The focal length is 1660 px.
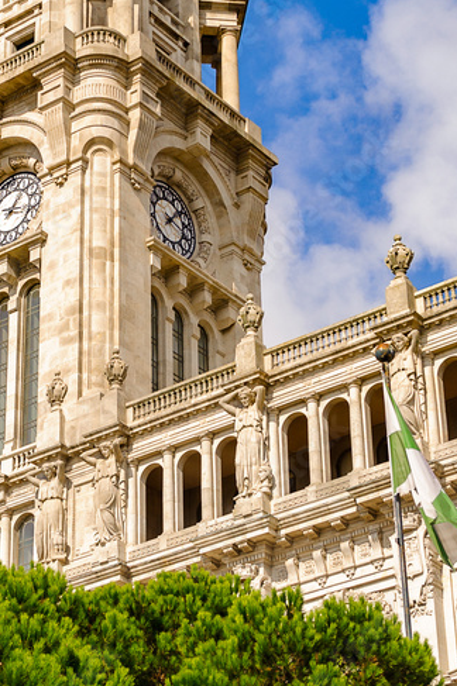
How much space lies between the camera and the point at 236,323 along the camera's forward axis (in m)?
61.2

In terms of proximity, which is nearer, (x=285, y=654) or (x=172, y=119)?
(x=285, y=654)

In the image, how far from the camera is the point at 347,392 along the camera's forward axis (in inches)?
1765

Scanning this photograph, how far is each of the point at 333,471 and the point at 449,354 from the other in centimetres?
751

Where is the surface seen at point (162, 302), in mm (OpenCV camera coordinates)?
(-2319, -1447, 58770)

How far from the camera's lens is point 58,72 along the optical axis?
59113mm

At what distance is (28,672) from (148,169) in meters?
35.4

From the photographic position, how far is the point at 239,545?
44.0 meters

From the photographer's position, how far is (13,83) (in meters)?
60.6

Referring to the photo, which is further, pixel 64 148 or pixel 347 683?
pixel 64 148

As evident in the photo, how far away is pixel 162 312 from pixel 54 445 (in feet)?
30.6

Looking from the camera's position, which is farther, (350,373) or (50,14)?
(50,14)

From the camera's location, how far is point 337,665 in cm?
2884

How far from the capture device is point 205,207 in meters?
63.1

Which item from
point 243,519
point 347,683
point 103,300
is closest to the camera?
point 347,683

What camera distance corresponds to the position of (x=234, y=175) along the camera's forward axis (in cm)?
6460

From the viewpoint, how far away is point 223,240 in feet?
206

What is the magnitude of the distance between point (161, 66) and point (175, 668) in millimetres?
35259

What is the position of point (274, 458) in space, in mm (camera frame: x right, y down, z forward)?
(1242, 3144, 45641)

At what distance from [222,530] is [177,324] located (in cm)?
1628

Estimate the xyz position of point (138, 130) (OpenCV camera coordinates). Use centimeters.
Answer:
(-317, -754, 5855)

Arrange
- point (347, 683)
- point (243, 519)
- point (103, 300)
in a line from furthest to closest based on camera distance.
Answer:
point (103, 300) → point (243, 519) → point (347, 683)

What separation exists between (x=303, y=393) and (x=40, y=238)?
15467 mm
